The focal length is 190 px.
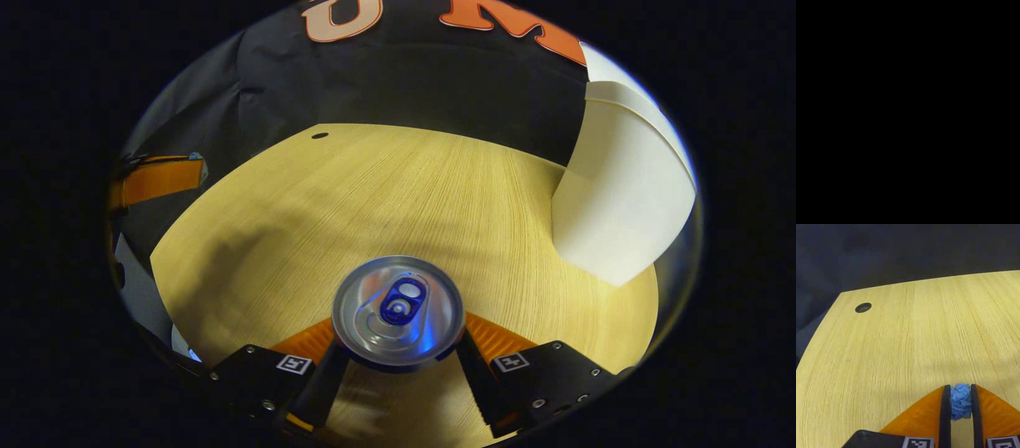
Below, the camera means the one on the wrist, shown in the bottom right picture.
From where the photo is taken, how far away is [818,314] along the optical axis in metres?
0.450

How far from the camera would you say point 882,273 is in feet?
1.252

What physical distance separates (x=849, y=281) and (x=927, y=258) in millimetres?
186

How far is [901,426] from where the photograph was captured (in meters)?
0.086

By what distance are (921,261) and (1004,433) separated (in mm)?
379

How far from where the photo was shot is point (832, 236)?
290mm

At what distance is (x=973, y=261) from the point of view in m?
0.365

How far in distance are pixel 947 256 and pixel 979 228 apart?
0.102m

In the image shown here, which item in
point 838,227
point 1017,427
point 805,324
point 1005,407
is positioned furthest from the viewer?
point 805,324

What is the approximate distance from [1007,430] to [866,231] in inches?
14.88

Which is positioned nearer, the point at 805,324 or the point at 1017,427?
the point at 1017,427

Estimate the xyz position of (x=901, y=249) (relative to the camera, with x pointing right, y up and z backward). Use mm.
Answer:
(-24, 197, -334)

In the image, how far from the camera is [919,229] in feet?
0.982

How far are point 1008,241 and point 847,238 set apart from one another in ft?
1.181

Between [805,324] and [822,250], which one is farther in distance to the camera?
[805,324]

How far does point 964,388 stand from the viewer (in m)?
0.127

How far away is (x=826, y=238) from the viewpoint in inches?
11.47

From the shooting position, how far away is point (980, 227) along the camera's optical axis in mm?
293

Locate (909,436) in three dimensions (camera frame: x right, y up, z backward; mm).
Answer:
(-3, -55, -76)

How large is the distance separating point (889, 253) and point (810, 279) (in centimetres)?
19.7

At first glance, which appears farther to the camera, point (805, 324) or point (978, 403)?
point (805, 324)

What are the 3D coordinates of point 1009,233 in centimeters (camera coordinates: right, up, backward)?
(21.7, 26.3, -30.0)

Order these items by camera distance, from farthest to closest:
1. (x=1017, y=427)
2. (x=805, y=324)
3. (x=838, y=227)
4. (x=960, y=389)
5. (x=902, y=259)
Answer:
(x=805, y=324)
(x=902, y=259)
(x=838, y=227)
(x=960, y=389)
(x=1017, y=427)
